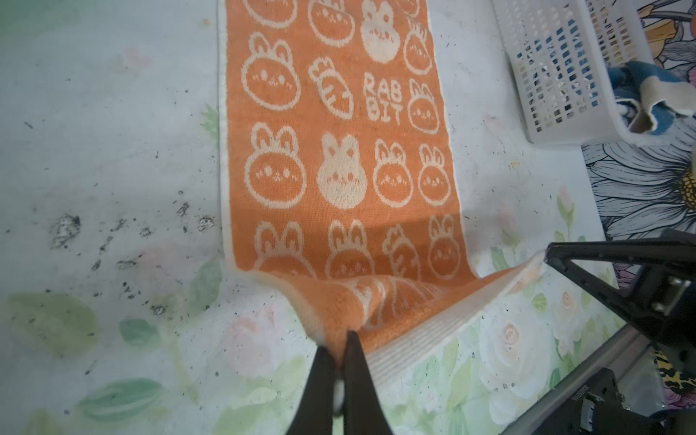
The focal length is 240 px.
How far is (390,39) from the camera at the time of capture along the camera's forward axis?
0.949 feet

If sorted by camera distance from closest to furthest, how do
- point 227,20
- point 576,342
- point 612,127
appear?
point 227,20 → point 612,127 → point 576,342

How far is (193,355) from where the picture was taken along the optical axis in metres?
0.156

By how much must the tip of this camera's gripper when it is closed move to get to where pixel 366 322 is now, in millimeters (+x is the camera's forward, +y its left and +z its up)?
(13, -13, 5)

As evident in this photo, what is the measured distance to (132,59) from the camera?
0.553ft

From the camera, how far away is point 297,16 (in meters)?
0.236

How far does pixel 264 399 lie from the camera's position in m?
0.169

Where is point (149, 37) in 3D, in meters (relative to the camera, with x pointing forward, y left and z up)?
(0.175, 0.137, 0.115)

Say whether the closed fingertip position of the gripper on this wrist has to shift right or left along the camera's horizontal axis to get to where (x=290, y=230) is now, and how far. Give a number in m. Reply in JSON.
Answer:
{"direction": "left", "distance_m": 0.038}

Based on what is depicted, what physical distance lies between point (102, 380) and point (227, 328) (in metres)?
0.065

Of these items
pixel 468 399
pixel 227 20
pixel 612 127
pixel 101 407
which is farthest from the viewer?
pixel 612 127

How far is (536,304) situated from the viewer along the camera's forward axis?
329 mm

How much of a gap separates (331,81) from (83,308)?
242 mm

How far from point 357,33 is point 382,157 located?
0.133 m

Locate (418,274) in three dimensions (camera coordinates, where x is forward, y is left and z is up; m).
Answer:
(0.247, -0.081, -0.061)

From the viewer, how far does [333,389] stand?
6.9 cm

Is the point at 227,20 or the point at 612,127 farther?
the point at 612,127

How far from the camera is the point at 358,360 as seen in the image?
0.253ft

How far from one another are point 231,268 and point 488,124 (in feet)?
1.228

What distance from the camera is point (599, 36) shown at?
45.0 centimetres

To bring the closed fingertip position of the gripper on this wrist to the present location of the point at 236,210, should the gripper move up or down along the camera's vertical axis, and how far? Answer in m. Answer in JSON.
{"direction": "up", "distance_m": 0.050}

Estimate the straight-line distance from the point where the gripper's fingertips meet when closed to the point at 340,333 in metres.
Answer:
0.011

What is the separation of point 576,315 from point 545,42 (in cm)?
37.7

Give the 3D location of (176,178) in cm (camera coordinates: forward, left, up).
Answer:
(16.8, 11.2, 2.0)

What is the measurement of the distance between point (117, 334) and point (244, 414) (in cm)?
9.1

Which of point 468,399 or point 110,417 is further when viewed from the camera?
point 468,399

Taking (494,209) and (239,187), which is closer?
(239,187)
